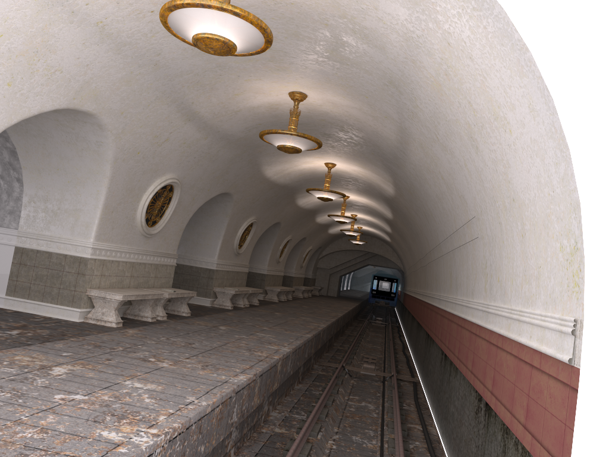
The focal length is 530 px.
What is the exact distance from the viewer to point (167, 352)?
6643 mm

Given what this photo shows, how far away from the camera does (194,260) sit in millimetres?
14084

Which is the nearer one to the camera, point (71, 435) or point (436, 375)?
point (71, 435)

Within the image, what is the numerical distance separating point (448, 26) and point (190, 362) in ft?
14.9

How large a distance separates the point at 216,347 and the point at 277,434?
1.47 m

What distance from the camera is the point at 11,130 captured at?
25.4 feet

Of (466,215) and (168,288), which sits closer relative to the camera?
(466,215)

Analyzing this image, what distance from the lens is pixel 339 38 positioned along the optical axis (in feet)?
19.4

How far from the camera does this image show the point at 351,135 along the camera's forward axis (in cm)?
996

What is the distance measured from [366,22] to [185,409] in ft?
12.9

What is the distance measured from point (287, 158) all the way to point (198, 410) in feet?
28.5

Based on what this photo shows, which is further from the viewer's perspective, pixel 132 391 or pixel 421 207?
pixel 421 207

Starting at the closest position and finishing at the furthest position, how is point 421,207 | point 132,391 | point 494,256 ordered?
1. point 132,391
2. point 494,256
3. point 421,207

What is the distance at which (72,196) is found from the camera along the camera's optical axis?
8.17m

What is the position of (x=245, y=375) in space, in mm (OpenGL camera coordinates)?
(-671, -1668, -5977)

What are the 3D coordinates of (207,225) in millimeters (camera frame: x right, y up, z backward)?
(-2579, 87, -13991)

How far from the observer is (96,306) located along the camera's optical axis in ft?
26.6

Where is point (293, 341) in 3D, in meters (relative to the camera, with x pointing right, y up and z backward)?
(-0.20, -2.04, -9.52)

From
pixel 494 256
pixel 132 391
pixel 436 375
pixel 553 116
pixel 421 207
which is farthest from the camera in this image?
pixel 421 207

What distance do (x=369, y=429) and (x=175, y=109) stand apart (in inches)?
235

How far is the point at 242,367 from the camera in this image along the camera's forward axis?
6433 millimetres

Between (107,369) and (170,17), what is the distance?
3411 millimetres

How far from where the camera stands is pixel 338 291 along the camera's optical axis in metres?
34.9
